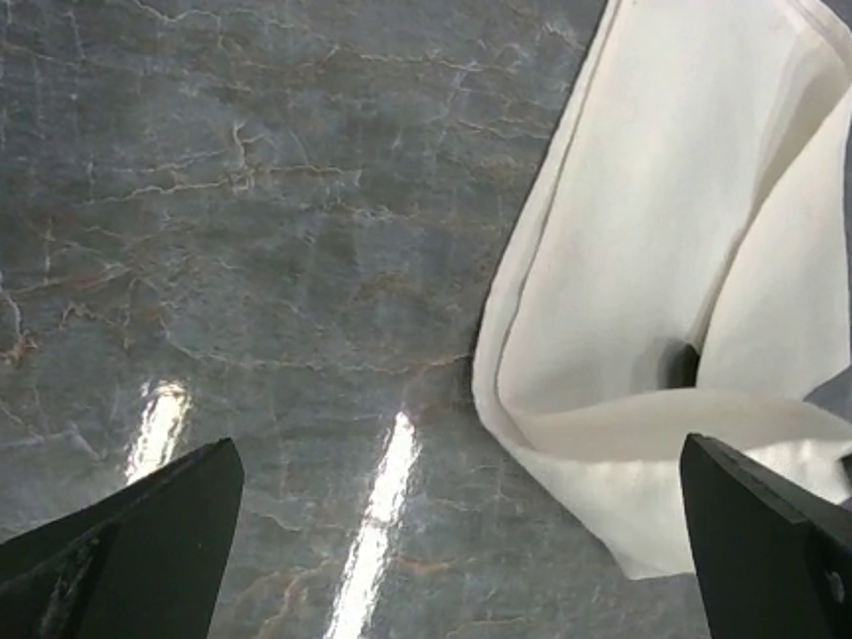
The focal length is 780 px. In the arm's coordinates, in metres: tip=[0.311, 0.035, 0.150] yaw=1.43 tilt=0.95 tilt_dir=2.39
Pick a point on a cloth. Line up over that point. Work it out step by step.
Cloth: pixel (681, 221)
Going straight down, the gripper lands at: (198, 364)
Offset right in the image ≈ 0.262 m
Offset up in the image ≈ 0.048 m
Image right, in the arm's axes = (cos(yaw), sin(yaw)) = (cos(1.43), sin(1.43)) = (0.140, 0.990)
Image up, in the arm's axes = (-sin(yaw), cos(yaw)) = (-0.990, 0.140)
Move = offset right * image right + offset up * image up = 0.262 * (0.140, 0.990) + 0.048 * (-0.990, 0.140) = (-0.011, 0.266) m
Target = tip + move = (0.311, 0.035) + (-0.011, 0.266) = (0.300, 0.301) m
Distance to move = sqrt((-0.011)^2 + 0.266^2) = 0.266 m
Already lined up (within 0.02 m)? 0.266 >= 0.02, so no
